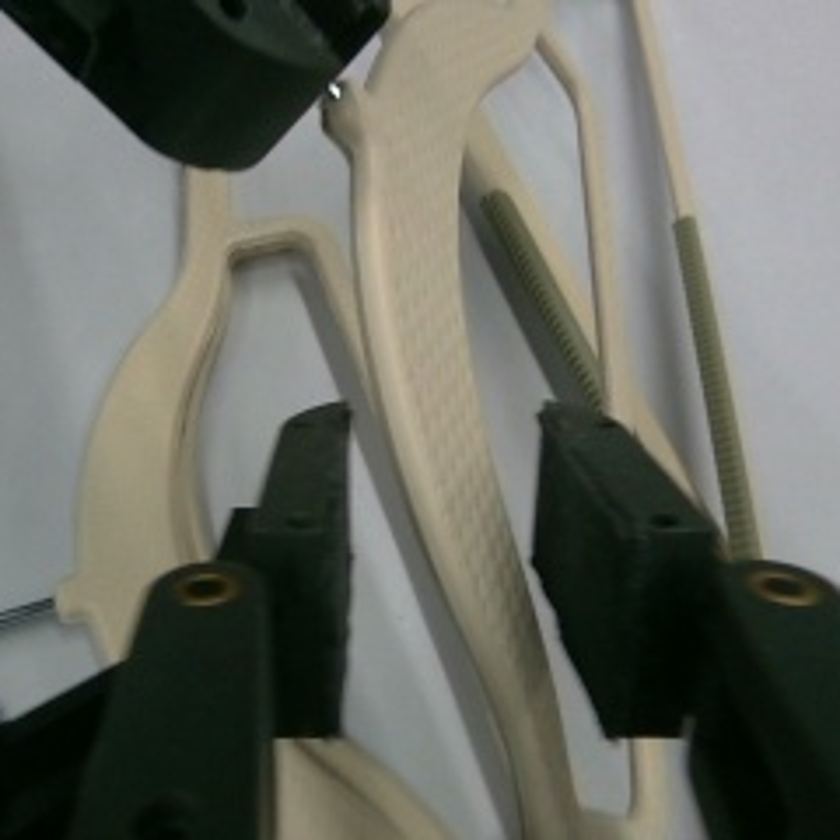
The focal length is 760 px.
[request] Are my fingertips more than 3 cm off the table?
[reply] yes
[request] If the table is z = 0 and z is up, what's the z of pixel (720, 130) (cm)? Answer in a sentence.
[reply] It's 0.0 cm up.
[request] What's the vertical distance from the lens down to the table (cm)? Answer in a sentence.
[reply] The camera is at 15.4 cm.
